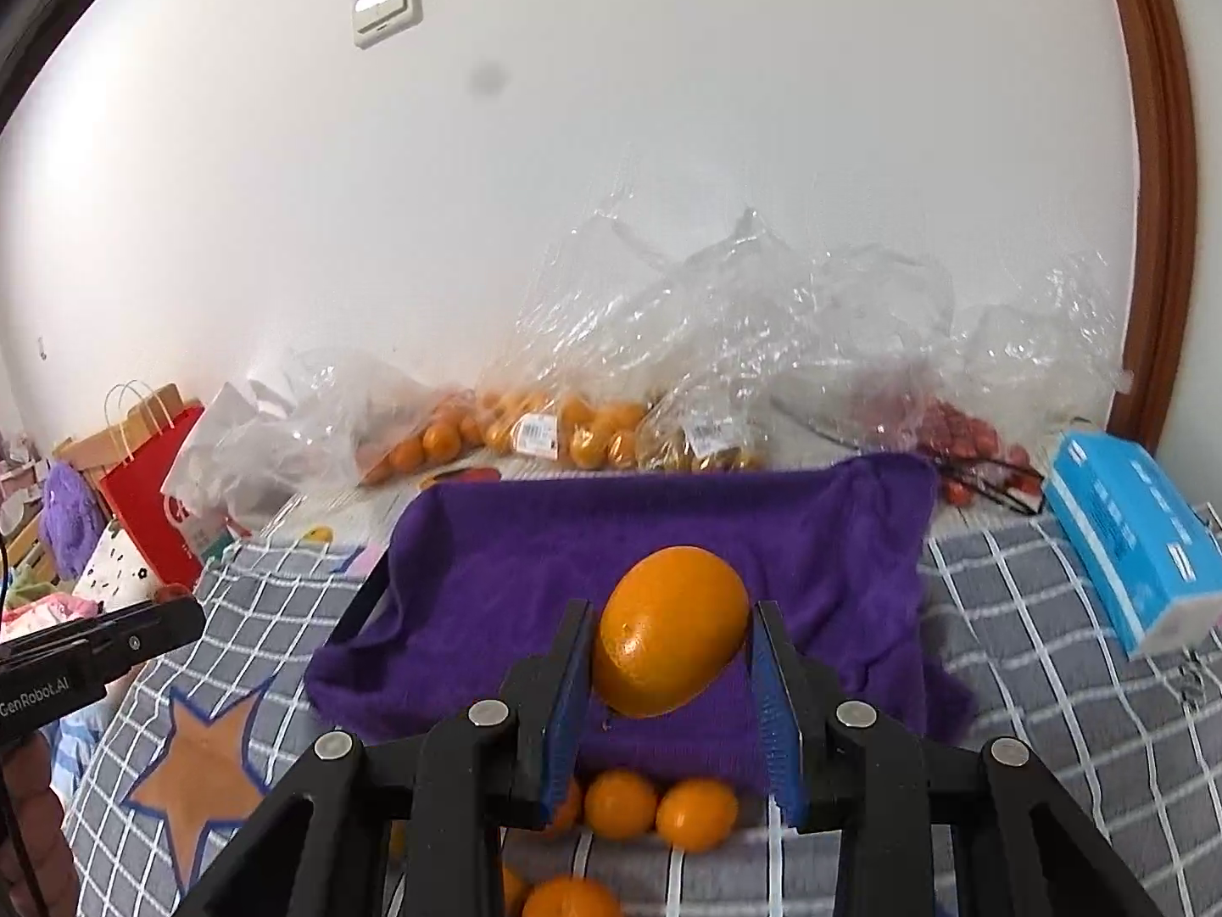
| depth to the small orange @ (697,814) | 18.4 centimetres |
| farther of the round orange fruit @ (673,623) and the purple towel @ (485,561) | the purple towel |
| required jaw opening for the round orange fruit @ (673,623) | 4.0 centimetres |
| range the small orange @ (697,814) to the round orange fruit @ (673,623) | 13.5 centimetres |
